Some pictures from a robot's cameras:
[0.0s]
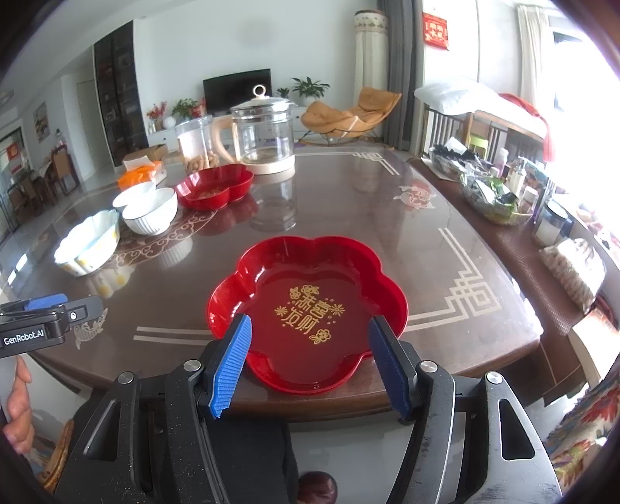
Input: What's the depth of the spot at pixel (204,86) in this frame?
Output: 2233 mm
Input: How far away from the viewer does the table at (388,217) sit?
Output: 394 mm
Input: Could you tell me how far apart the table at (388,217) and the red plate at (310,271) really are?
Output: 197 mm
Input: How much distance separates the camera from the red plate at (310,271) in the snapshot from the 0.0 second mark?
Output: 279 mm
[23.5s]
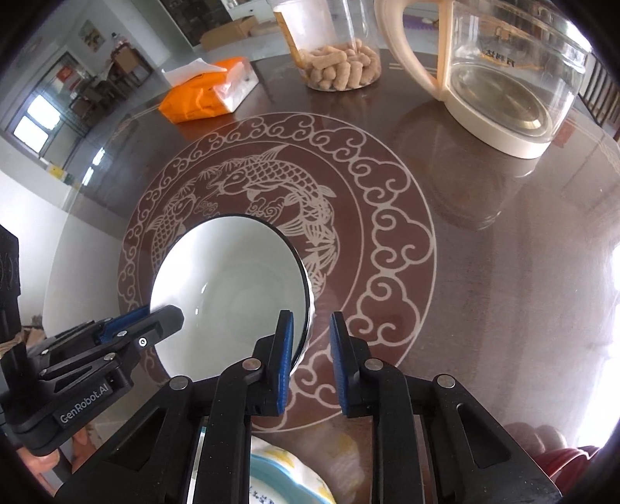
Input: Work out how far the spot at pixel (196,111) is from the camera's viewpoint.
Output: 276 mm
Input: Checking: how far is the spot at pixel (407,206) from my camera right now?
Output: 172 mm
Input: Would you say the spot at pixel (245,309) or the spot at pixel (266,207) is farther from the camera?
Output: the spot at pixel (266,207)
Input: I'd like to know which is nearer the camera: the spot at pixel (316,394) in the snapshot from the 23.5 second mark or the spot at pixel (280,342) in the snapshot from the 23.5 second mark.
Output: the spot at pixel (280,342) in the snapshot from the 23.5 second mark
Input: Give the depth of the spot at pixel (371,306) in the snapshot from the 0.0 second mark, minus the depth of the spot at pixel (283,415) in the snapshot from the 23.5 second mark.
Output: 90 mm
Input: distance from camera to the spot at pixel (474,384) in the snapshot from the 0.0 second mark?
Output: 64 mm
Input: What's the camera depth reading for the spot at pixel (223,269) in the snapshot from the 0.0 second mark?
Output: 310 mm
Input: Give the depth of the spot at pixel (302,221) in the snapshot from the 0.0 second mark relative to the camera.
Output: 392 mm
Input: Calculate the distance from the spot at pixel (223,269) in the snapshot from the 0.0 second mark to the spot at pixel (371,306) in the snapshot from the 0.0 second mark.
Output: 196 mm
